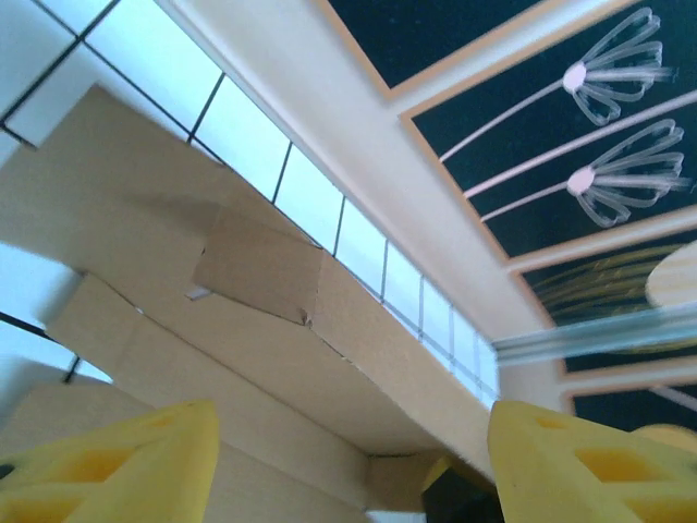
As far as I can tell, the spot at (343,124) is fifty-one centimetres from the camera.
The spot at (375,325) appears at a camera distance of twenty-one centimetres.
The camera is separated from the spot at (640,441) by seven centimetres.
